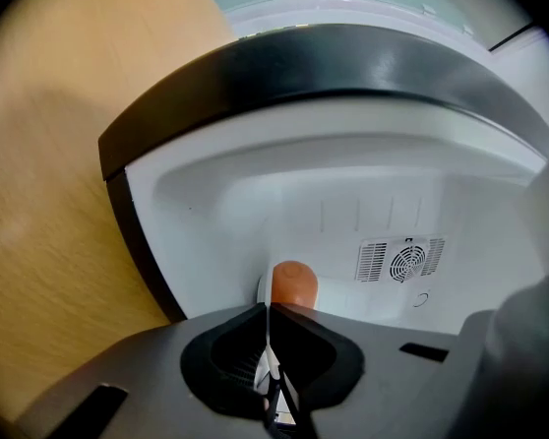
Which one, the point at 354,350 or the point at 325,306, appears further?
the point at 325,306

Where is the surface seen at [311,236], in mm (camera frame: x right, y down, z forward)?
(63, 29, 247)

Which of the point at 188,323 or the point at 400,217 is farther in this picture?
the point at 400,217

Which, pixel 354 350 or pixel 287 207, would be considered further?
pixel 287 207

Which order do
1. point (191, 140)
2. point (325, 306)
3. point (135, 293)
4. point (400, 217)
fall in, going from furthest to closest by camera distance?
point (325, 306) → point (400, 217) → point (135, 293) → point (191, 140)

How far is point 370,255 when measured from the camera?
240mm

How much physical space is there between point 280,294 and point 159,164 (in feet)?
0.39

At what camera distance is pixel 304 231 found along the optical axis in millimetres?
245

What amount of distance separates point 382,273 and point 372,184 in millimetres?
173

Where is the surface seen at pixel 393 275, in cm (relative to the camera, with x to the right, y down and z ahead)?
(23.8, 10.7, 24.1)

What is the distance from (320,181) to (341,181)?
3.3 centimetres

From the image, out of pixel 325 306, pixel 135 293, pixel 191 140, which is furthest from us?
pixel 325 306

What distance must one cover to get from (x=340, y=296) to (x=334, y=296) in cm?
1.5

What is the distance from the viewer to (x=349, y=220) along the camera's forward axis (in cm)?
22.9

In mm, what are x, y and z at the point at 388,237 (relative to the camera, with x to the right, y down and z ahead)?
(199, 29, 225)

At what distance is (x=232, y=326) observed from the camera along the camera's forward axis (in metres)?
0.07

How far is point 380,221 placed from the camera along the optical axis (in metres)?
0.22

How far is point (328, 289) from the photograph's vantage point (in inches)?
10.94

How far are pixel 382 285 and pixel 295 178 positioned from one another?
276mm

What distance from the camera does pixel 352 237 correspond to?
23.7cm

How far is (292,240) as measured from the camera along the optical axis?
0.25 metres

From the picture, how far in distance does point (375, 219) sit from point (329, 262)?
0.11 m

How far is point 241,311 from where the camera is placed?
8.7 cm
